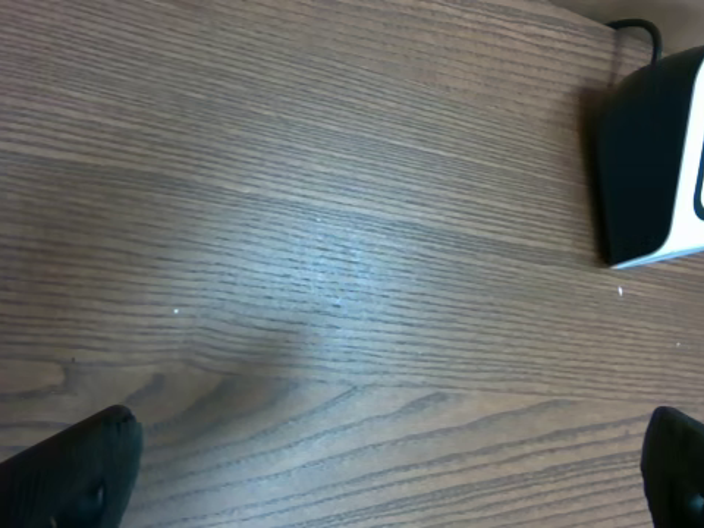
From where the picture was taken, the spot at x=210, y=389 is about nine inches away.
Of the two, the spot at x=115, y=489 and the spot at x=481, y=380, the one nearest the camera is the spot at x=115, y=489.
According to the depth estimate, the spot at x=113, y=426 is four inches from the camera.
